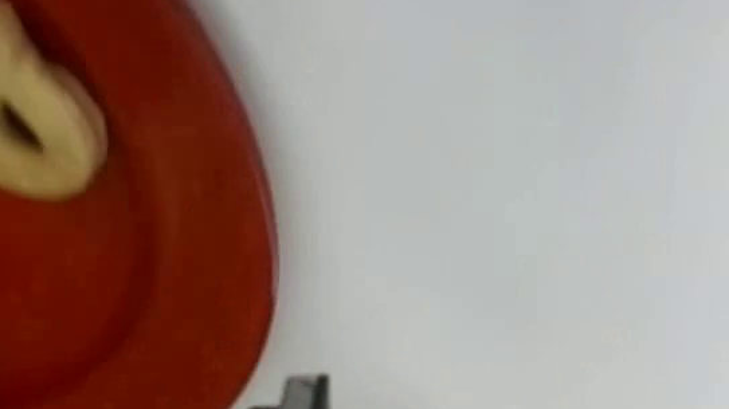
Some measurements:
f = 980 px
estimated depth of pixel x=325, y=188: 0.271 m
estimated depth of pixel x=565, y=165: 0.258 m
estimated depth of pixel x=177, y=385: 0.304 m
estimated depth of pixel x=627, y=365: 0.296 m
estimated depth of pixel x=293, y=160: 0.267 m
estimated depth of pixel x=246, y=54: 0.250 m
